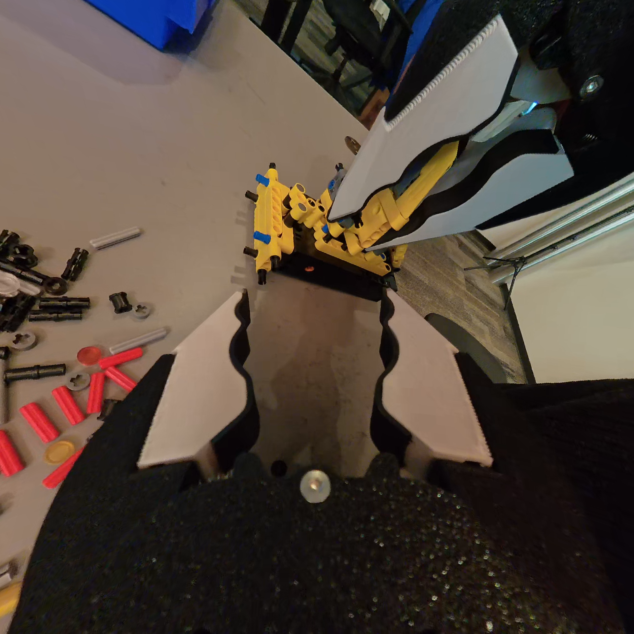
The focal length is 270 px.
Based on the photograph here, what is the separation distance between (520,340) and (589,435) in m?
2.695

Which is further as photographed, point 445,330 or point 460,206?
point 445,330

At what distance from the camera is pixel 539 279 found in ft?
7.923

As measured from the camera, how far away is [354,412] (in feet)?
0.594

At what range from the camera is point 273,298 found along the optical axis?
0.181m

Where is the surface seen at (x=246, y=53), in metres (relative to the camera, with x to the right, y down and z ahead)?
(-0.075, -0.281, 0.284)

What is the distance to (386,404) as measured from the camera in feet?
0.239

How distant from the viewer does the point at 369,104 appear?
2.197 meters

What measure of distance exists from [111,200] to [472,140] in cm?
19.8

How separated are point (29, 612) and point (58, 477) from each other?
2.85 inches

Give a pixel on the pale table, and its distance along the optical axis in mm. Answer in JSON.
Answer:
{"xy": [137, 138], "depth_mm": 169}

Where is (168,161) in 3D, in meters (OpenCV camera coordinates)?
(-0.098, -0.103, 0.176)

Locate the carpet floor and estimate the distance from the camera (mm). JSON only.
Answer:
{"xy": [456, 298], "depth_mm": 2088}

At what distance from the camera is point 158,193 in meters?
0.163

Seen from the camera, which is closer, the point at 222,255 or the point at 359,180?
the point at 359,180

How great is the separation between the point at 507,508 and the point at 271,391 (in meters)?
0.121

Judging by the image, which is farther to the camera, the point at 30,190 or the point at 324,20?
the point at 324,20

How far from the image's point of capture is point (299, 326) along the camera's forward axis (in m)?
0.184

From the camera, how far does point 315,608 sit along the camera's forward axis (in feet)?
0.126
